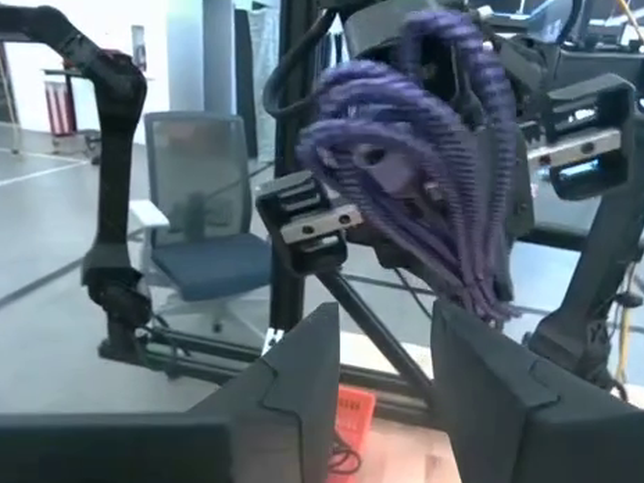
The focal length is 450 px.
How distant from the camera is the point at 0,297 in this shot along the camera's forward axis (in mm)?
2379

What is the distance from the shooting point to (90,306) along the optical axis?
7.774 ft

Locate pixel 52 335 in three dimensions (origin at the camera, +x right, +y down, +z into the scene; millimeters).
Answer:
(-1229, 429, 2108)

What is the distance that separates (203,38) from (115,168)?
4759 millimetres

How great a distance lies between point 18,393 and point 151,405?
507mm

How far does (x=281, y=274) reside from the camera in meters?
0.549

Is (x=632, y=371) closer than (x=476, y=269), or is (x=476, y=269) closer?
(x=476, y=269)

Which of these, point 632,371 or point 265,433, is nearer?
point 265,433

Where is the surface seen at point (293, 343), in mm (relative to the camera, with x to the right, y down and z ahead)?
(-5, 18, 80)

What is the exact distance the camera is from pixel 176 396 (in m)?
1.787

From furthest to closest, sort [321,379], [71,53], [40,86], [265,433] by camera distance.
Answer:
[40,86] > [71,53] > [321,379] > [265,433]

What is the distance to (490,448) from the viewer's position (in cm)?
7.3

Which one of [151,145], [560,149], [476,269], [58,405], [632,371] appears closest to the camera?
[476,269]

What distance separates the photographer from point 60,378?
6.053ft

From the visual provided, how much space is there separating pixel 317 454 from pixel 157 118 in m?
2.069

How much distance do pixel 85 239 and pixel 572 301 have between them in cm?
326.2

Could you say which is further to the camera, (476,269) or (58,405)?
(58,405)

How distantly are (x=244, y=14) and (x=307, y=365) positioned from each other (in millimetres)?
5508

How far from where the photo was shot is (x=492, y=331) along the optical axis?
86 mm

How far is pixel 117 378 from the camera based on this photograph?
6.115 feet

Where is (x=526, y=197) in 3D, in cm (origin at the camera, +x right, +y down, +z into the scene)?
(9.9, -2.1, 21.2)

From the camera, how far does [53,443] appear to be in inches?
1.41

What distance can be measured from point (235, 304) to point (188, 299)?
25.9 cm
